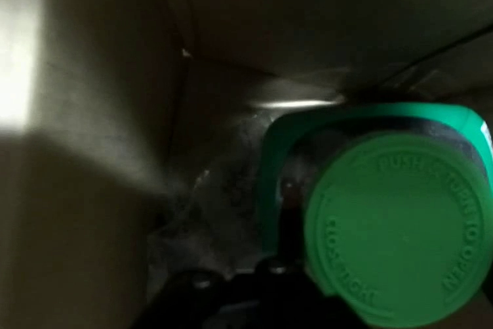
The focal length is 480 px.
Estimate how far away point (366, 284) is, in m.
0.14
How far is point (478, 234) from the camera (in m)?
0.14
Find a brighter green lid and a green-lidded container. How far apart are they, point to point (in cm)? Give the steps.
Brighter green lid: pixel (402, 207), depth ≈ 13.8 cm
Green-lidded container: pixel (388, 163), depth ≈ 13.6 cm
Gap across the image ≈ 1.3 cm
Depth gap = 13.8 - 13.6 = 0.2 cm
Total distance = √(gap across the image² + depth gap²) = √(1.3² + 0.2²) = 1.3 cm
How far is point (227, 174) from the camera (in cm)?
25.6
